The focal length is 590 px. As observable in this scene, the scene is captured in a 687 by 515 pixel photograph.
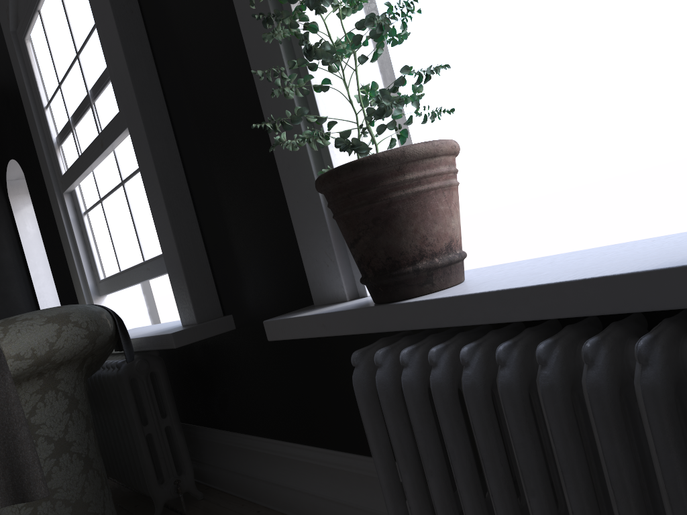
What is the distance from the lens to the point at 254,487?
111 inches

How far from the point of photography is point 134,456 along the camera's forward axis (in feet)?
9.87

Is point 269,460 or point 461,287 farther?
point 269,460

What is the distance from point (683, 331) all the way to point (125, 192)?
294 cm

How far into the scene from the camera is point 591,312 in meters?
1.02

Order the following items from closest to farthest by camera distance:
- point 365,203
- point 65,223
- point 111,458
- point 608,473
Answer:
point 608,473
point 365,203
point 111,458
point 65,223

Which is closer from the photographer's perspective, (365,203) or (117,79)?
(365,203)

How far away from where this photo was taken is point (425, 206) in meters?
1.36

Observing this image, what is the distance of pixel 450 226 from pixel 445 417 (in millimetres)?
450

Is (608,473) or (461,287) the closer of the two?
(608,473)

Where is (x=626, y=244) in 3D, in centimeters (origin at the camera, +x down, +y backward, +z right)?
(-6, -135, 64)

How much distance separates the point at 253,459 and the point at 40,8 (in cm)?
288

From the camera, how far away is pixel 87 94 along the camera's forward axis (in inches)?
127

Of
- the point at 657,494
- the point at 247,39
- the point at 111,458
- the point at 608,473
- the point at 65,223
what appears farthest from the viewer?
the point at 65,223

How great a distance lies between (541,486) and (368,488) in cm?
115

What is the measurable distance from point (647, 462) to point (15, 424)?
1.72m

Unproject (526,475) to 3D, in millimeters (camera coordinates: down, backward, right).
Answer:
(378, -1091, 337)

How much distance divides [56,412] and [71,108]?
6.75ft

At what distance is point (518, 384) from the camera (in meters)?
1.09

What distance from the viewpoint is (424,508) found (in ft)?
4.50

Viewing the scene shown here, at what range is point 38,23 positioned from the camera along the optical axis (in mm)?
3604

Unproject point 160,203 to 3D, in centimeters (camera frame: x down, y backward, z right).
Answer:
(-30, -268, -82)

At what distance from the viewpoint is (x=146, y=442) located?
9.70ft
